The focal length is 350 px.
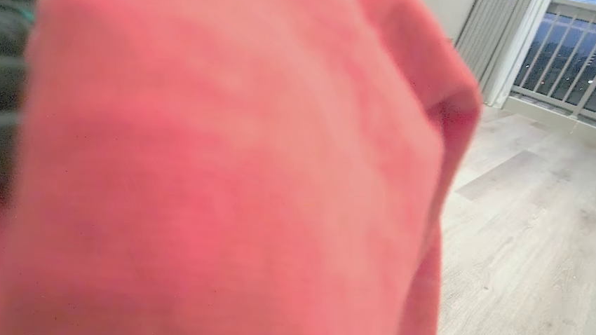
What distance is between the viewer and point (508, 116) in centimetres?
319.8

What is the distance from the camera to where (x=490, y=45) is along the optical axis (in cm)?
329.8

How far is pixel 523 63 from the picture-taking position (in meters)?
3.391

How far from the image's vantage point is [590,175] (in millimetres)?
2223

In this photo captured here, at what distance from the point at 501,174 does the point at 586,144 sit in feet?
5.720

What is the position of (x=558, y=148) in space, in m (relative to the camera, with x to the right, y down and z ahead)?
(1.821, -0.134, 2.636)

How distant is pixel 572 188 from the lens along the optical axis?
1.926 m

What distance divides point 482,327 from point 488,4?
127.08 inches

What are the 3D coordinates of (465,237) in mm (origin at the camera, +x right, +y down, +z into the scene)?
(547, 234, 1211)

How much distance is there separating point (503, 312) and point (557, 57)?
3174 mm

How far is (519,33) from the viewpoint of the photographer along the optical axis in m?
3.168

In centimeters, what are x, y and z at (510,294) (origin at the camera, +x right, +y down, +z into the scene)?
(57.6, 34.8, 100.3)

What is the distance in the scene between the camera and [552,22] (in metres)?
3.219

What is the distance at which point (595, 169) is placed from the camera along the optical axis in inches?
94.42

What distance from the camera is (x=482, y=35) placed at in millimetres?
3315
